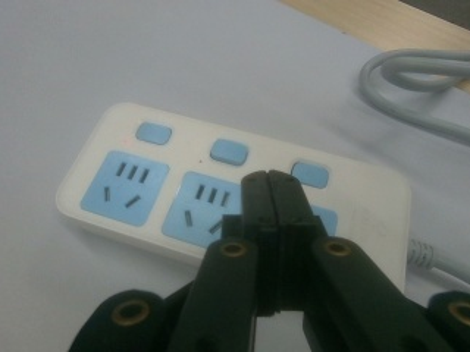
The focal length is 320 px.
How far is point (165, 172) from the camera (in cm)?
15.9
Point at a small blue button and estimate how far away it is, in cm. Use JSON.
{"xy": [228, 151], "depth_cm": 16.2}
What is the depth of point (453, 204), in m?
0.185
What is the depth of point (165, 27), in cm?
24.8
